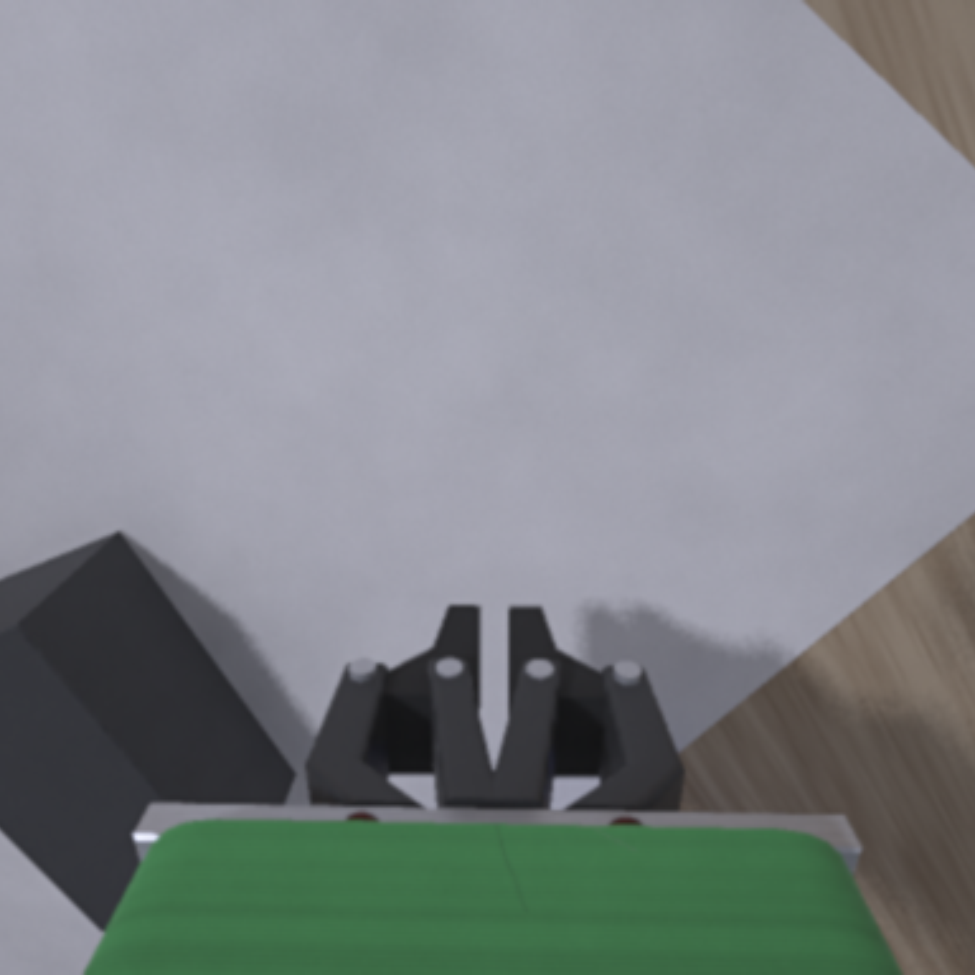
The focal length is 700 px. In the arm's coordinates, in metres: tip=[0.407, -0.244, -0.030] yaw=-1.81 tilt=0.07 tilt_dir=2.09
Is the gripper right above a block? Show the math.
Block: pixel (77, 714)
Where the gripper would land: (503, 539)
Error right in the image ≈ -0.099 m
Error up in the image ≈ -0.027 m
Image right, in the arm's axes = (cos(yaw), sin(yaw)) = (cos(-1.81), sin(-1.81)) = (-0.237, -0.972)
Image up, in the arm's axes = (-sin(yaw), cos(yaw)) = (0.972, -0.237)
Move = error right · image right + error up · image up = -0.099 · (-0.237, -0.972) + (-0.027) · (0.972, -0.237) = (-0.003, 0.103) m
Goal = tip + move = (0.407, -0.244) + (-0.003, 0.103) = (0.404, -0.141) m
Distance to move = √((-0.003)² + 0.103²) = 0.103 m
Lined up (within 0.02 m)? 0.103 ≥ 0.02, so no
